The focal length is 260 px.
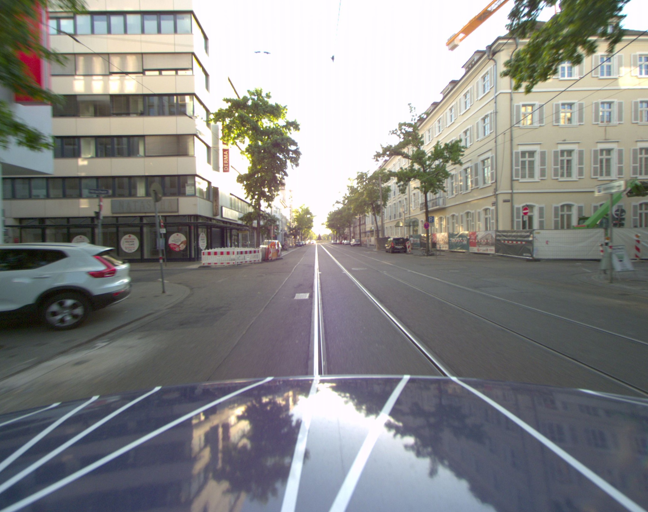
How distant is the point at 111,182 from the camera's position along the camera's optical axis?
2101 cm

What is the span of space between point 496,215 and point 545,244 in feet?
16.7

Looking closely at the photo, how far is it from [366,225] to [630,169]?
2199 inches

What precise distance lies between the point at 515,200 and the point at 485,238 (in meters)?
3.45

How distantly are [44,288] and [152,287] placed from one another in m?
6.06

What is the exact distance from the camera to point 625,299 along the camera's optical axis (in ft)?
24.0

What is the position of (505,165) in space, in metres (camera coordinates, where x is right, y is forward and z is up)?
(13.51, 19.85, 6.78)

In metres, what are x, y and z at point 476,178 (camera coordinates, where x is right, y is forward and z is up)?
(13.10, 22.81, 6.65)

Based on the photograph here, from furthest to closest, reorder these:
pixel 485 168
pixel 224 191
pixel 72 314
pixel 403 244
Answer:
pixel 403 244
pixel 224 191
pixel 485 168
pixel 72 314

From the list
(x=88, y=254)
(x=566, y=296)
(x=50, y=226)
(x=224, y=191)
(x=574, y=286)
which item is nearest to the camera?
(x=88, y=254)

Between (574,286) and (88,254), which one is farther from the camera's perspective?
(574,286)

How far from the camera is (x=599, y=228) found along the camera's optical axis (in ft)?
57.8

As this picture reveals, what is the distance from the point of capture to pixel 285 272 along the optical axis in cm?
1388

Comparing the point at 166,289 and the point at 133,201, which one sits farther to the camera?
the point at 133,201

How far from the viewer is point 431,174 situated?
71.2 ft

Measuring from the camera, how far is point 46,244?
19838mm

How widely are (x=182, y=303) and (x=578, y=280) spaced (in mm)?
13818

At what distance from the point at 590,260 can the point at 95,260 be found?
22.7 meters

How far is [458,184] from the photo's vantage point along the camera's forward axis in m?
25.9

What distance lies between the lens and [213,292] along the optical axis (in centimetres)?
924

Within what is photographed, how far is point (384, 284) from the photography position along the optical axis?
9.83 m

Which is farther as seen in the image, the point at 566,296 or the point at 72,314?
the point at 566,296

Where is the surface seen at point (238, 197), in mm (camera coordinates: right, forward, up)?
(-9859, 29975, 6762)
